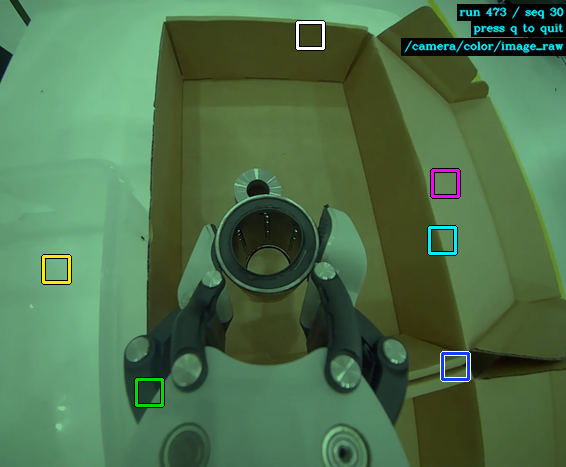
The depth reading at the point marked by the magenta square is 7 inches.
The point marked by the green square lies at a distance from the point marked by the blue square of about 7 inches.
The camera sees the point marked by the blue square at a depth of 5 inches.
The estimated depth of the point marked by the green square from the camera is 2 inches.
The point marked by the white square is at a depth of 8 inches.
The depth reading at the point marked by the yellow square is 7 inches.
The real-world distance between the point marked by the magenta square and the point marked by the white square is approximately 8 inches.
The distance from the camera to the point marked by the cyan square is 6 inches.
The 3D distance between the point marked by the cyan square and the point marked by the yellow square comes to 13 inches.
